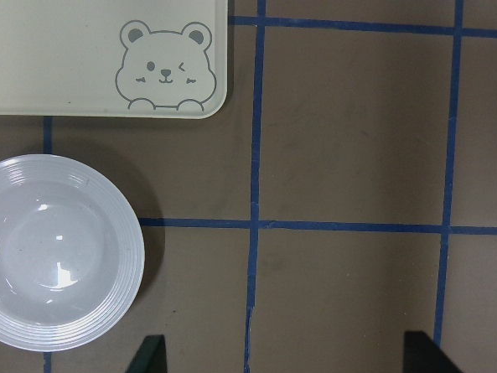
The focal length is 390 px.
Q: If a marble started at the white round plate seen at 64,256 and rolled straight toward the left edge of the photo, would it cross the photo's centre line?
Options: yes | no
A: no
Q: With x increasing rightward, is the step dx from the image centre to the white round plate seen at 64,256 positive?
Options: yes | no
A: no
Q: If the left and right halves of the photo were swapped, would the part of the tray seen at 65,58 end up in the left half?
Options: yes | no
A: no
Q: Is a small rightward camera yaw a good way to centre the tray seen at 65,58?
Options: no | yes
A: no
